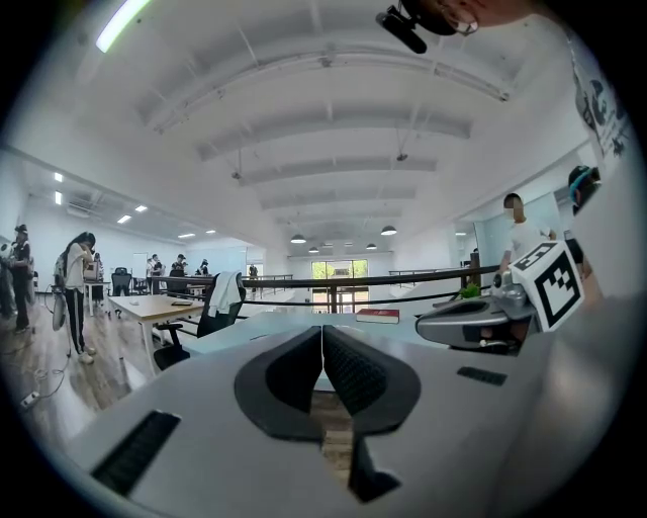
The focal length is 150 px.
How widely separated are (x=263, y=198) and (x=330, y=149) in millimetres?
2996

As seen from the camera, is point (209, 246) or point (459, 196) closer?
point (459, 196)

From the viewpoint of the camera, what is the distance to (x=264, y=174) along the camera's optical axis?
3.880 m

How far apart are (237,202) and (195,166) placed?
1.647 metres

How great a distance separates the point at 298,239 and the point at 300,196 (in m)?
1.497

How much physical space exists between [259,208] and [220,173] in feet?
6.859

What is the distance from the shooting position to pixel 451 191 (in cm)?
316.6

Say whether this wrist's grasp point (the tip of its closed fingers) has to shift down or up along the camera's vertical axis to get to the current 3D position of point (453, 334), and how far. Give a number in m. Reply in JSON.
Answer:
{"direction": "down", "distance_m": 0.032}

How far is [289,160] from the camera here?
3493 mm

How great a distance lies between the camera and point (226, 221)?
12.001 feet

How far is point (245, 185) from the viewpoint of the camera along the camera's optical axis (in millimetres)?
4094

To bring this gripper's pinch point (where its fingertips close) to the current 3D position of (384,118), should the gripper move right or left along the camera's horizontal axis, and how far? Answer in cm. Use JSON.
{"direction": "right", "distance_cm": 116.4}

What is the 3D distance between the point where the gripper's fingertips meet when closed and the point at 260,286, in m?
1.541

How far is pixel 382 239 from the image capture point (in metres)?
5.960

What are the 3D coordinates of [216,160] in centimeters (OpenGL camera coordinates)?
(-238.0, 211.1, -273.4)

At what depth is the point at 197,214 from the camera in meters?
2.693

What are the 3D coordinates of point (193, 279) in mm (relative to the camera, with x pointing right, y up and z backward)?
(-1644, -344, -1601)

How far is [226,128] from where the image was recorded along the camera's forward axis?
6.958ft

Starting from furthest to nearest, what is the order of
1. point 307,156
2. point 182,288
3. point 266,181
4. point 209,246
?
point 209,246
point 266,181
point 307,156
point 182,288

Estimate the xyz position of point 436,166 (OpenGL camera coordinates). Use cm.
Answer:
(331.1, 250.7, -342.2)

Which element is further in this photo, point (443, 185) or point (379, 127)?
point (443, 185)

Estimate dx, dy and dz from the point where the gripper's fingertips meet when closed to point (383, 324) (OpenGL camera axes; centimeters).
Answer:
(37.4, -38.5, -73.7)

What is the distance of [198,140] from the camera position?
2142 millimetres

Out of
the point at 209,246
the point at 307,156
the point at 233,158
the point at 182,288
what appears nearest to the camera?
the point at 182,288

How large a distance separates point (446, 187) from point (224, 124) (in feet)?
17.767

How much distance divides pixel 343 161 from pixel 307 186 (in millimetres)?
1392

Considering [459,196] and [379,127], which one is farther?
[459,196]
